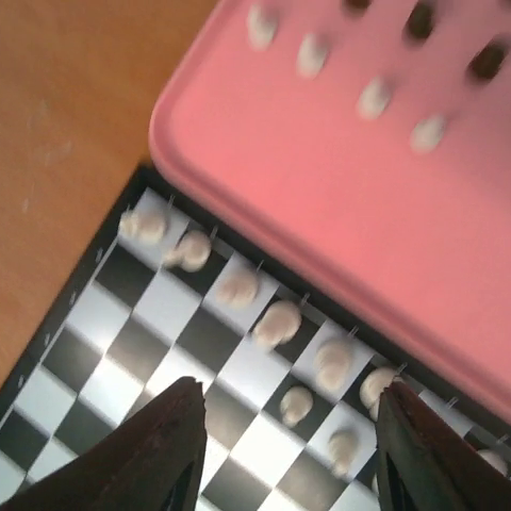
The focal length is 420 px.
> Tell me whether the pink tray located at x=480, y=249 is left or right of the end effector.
right
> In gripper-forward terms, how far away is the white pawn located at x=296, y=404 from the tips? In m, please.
0.10 m
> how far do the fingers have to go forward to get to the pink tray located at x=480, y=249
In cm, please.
14 cm
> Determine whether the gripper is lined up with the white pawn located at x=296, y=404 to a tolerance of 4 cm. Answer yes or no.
no
